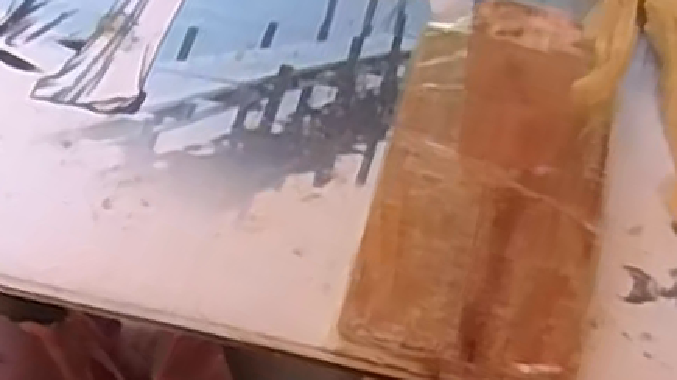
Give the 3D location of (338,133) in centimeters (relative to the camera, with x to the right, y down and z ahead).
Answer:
(0.0, -2.4, 38.8)

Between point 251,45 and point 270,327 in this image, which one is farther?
point 251,45

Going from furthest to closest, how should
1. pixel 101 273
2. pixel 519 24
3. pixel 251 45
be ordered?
pixel 251 45, pixel 101 273, pixel 519 24

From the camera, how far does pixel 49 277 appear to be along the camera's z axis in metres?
0.368

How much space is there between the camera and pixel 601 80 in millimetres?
354

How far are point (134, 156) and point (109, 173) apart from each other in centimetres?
1.2

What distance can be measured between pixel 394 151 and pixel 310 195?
4.1cm

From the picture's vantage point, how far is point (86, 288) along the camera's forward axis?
0.366 m

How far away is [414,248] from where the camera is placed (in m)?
0.345

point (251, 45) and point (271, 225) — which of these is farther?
point (251, 45)

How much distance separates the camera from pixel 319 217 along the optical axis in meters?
0.374

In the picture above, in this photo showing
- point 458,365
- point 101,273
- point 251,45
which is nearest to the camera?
point 458,365

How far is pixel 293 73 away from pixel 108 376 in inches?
6.77

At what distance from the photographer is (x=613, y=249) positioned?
36.2 centimetres

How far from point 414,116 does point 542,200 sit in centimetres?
6.2

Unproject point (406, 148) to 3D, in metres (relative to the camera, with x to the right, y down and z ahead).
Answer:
(0.027, -0.017, 0.363)

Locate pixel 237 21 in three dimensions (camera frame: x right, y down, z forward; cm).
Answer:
(-4.6, -7.8, 41.7)

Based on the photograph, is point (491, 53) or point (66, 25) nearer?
point (491, 53)

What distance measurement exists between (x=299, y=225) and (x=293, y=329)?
44 mm

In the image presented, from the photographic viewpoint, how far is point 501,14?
30.0 centimetres

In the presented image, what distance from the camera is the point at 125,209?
1.245ft

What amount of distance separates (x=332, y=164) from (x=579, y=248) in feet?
0.350

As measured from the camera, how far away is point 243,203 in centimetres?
37.5
